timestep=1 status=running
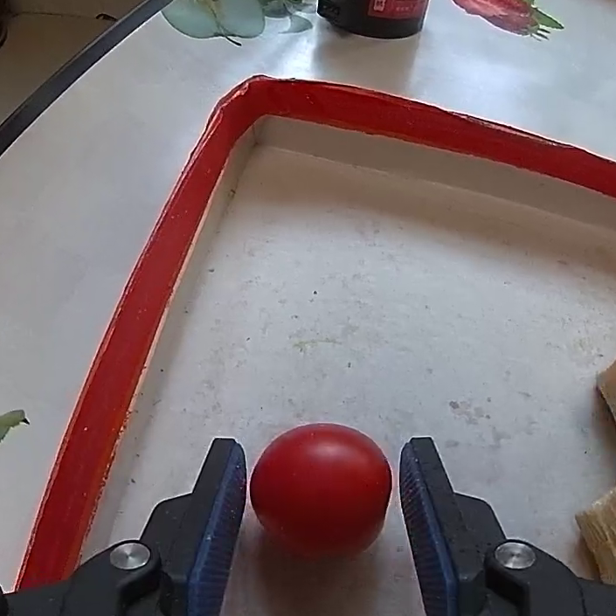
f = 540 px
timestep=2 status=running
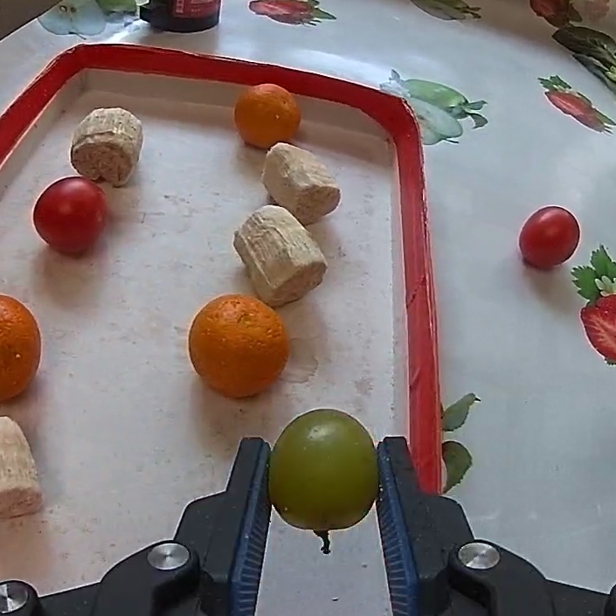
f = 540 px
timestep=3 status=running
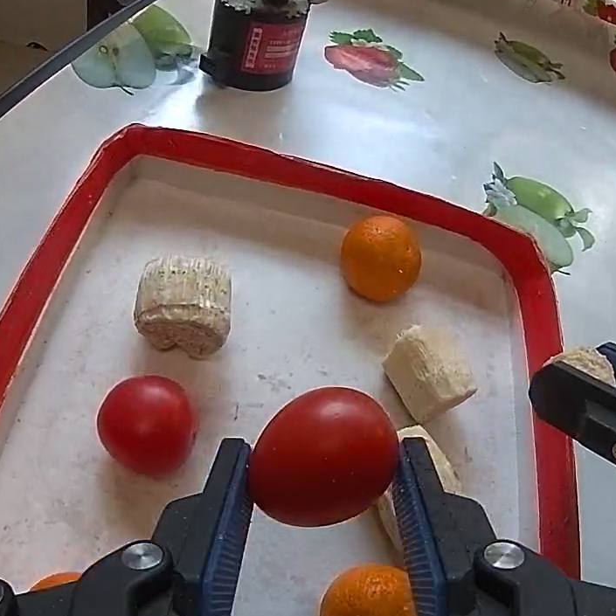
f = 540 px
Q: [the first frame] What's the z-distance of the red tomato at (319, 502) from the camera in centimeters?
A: 10.8 cm
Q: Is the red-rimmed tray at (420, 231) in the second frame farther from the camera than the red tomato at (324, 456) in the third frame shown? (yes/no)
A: yes
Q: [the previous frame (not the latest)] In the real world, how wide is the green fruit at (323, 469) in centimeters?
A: 2.7 cm
